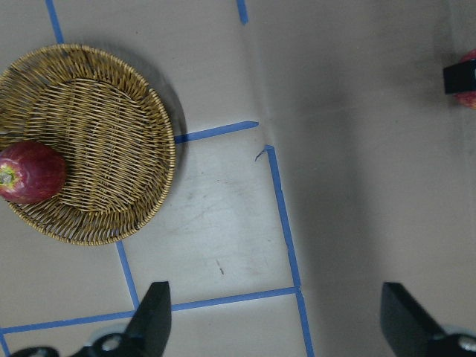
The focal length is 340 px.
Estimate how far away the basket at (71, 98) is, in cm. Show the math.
Real size: about 24.5 cm
Opposite edges: (87, 47), (87, 245)
Size in the image = 245 - 47 = 198 px
Distance from the camera = focal length * real size / size in the image = 340 * 24.5 / 198 = 42.1 cm
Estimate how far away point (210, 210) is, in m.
0.47
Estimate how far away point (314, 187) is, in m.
0.45
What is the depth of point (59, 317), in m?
0.52
